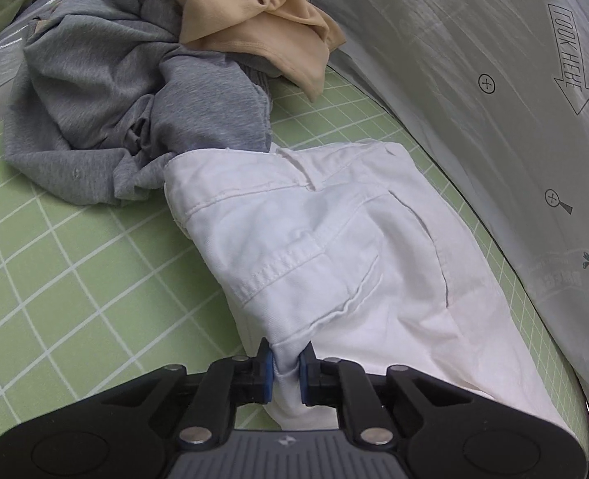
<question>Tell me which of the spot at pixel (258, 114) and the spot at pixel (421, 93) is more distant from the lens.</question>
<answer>the spot at pixel (421, 93)</answer>
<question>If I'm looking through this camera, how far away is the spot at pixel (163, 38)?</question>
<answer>190 millimetres</answer>
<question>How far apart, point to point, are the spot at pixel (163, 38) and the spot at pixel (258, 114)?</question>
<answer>108 millimetres</answer>
